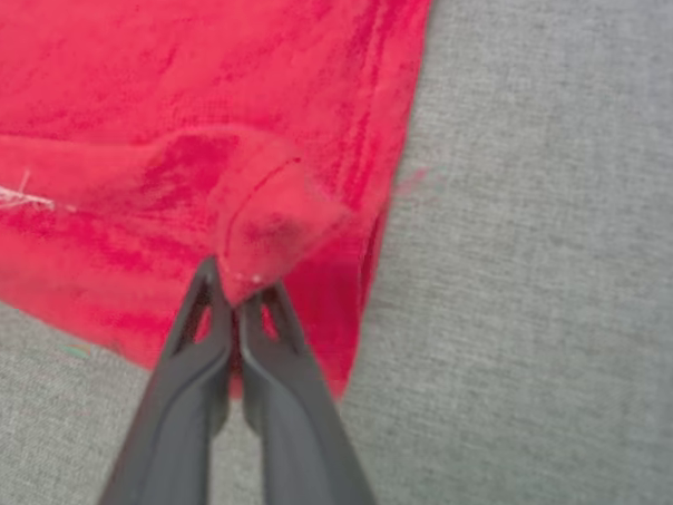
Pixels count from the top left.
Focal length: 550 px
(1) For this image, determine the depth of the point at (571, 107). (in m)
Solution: I'd say 0.173 metres.
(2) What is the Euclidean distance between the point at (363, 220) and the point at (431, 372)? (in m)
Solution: Close to 0.045 metres.
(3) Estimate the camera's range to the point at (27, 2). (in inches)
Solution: Its depth is about 7.8 inches.
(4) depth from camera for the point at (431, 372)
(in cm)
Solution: The point at (431, 372) sits about 15.2 centimetres away.
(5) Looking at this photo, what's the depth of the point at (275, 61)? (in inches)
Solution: About 7.1 inches from the camera.
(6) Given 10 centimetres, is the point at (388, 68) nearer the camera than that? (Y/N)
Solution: N
